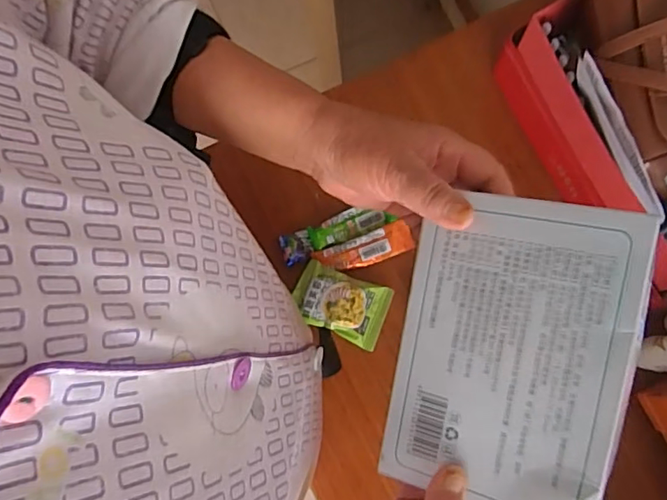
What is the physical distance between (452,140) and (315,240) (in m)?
0.246

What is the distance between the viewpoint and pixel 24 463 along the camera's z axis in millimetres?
164

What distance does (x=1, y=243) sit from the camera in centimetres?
17.5

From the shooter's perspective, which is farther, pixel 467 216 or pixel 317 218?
pixel 317 218

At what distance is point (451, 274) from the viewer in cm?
31.0

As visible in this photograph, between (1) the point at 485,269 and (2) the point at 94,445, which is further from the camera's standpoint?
(1) the point at 485,269

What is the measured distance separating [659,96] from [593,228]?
0.763 ft

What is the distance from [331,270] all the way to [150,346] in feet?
1.106

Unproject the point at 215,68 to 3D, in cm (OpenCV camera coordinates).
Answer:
(-7.2, -11.2, 34.1)

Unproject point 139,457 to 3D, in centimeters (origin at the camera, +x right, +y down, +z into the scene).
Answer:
(-6.9, 7.5, 19.6)

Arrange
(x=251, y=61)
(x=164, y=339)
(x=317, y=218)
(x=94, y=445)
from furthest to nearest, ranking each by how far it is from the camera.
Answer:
(x=317, y=218)
(x=251, y=61)
(x=164, y=339)
(x=94, y=445)

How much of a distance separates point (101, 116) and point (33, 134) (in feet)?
0.126

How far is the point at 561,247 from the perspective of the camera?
0.925ft

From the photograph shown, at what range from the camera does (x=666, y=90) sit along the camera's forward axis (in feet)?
1.387

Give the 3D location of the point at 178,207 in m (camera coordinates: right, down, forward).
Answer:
(-0.068, -0.019, 0.244)

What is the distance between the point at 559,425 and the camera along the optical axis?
0.280m

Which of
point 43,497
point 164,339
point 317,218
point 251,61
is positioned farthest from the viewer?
point 317,218

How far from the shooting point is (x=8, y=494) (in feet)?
0.515

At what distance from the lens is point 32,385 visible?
0.163 metres

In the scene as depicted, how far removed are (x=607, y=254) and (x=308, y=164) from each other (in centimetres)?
19.0

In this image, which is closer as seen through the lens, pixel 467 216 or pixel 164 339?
pixel 164 339

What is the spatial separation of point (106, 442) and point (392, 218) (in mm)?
402

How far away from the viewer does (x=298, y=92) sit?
0.342m
